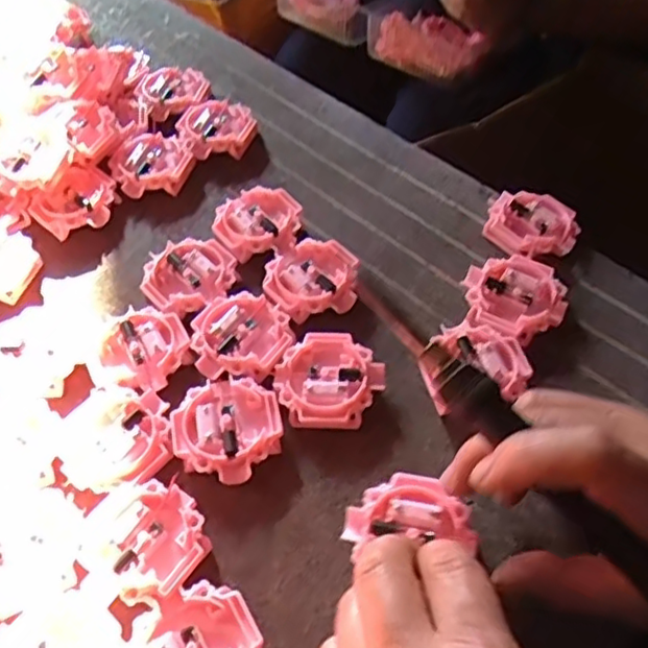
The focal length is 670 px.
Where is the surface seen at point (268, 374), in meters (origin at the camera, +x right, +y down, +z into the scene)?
(-0.028, 0.026, 0.345)

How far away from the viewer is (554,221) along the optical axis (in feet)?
1.326

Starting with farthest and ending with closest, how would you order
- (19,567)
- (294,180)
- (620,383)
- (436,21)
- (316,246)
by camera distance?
(436,21) > (294,180) > (316,246) > (620,383) > (19,567)

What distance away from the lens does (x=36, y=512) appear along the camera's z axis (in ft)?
0.999

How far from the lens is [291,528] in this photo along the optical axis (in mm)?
309

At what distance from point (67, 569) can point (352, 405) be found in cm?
14.8

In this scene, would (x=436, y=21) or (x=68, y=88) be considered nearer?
(x=68, y=88)

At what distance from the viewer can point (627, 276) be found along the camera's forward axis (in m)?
0.387

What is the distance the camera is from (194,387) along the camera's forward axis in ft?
1.118

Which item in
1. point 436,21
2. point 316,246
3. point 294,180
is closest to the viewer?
point 316,246

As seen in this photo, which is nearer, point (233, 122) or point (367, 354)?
point (367, 354)

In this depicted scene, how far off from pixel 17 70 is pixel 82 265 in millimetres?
168

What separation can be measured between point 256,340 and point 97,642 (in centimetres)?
16.0

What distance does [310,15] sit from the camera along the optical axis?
88.2 cm

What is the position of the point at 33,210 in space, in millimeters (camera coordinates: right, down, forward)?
(-182, -71, 422)

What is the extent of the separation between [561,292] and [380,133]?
18.3 centimetres

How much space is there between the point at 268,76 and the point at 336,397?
29.3cm

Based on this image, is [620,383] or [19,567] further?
[620,383]

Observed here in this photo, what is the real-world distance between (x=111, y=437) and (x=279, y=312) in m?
0.110

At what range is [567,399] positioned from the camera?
277 millimetres

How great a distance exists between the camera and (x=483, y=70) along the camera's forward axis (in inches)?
38.67

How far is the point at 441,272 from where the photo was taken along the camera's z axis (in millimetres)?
397

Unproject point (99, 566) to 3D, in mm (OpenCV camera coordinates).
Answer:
(-97, 105, 291)
